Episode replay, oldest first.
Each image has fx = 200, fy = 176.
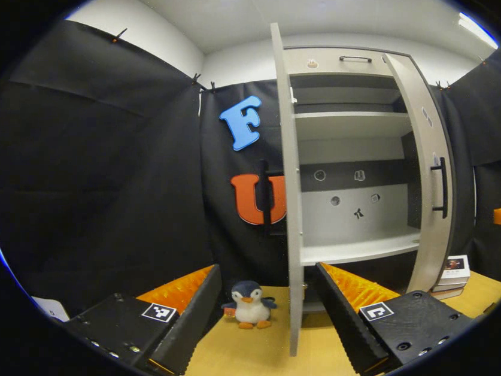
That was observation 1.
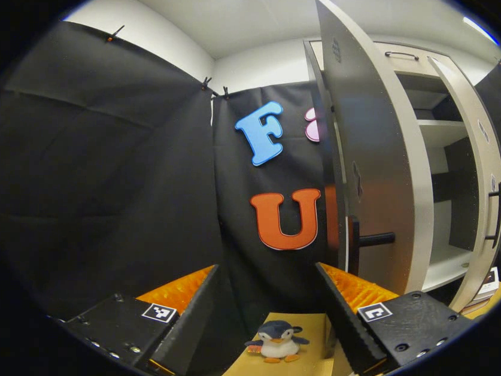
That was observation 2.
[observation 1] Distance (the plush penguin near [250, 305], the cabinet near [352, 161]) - 0.733 m
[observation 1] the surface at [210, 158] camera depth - 1.088 m
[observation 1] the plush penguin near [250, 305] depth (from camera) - 0.587 m
